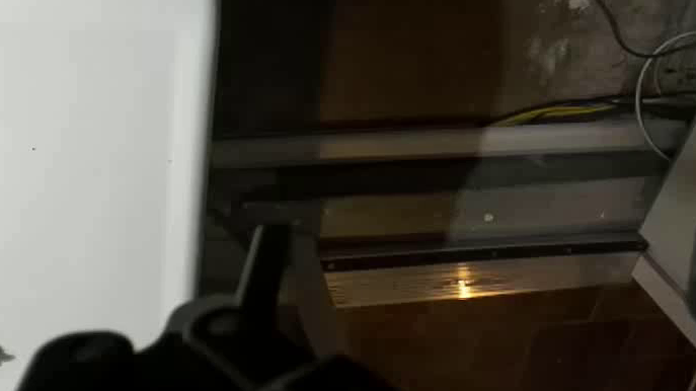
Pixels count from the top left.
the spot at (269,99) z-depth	1.47 m.
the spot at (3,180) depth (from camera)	0.46 m.
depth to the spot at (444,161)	1.63 m.
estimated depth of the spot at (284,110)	1.48 m.
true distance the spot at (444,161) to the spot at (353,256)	0.31 m.
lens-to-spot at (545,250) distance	1.85 m.
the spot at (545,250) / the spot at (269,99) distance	0.82 m.
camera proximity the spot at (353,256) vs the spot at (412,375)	The spot at (353,256).
